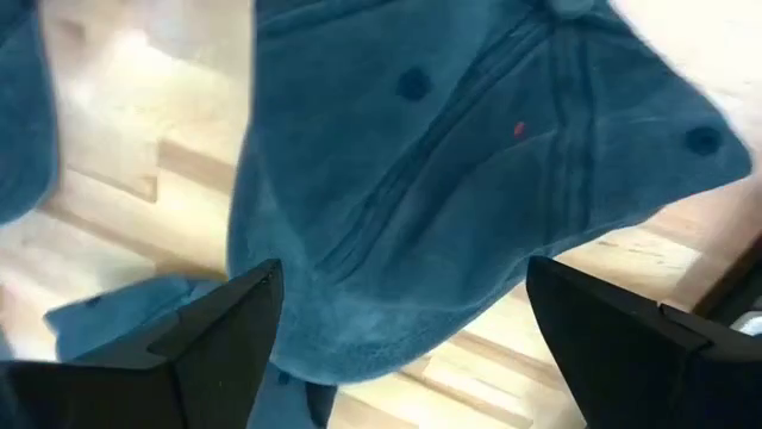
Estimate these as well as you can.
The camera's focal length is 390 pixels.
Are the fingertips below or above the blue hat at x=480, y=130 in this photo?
below
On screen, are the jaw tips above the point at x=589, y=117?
no
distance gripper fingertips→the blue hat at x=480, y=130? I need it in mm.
approx 79 millimeters
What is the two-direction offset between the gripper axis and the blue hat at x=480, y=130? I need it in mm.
31 millimeters right, 32 millimeters up
